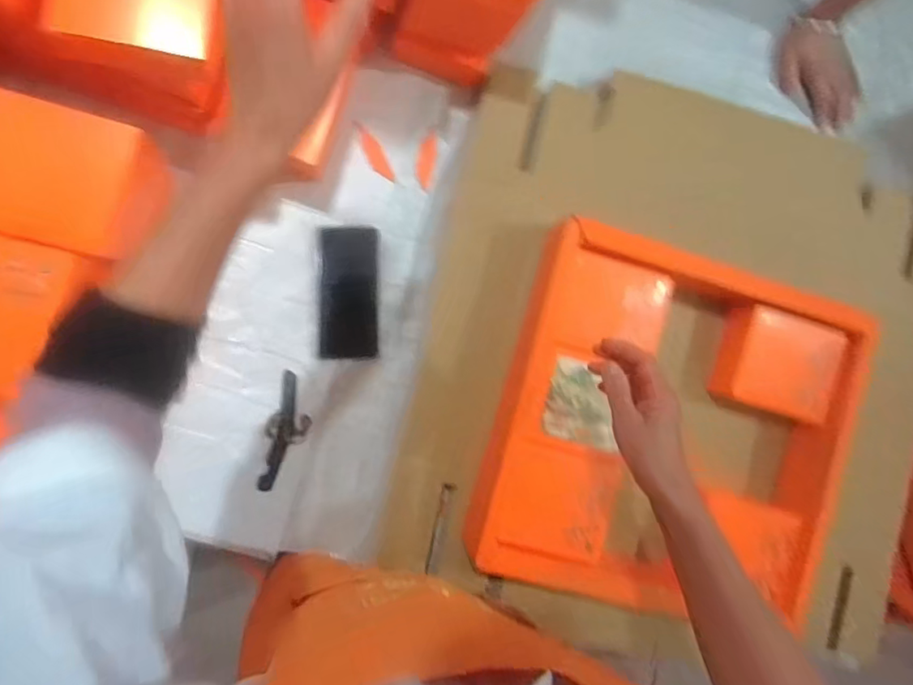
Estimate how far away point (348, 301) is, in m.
0.664
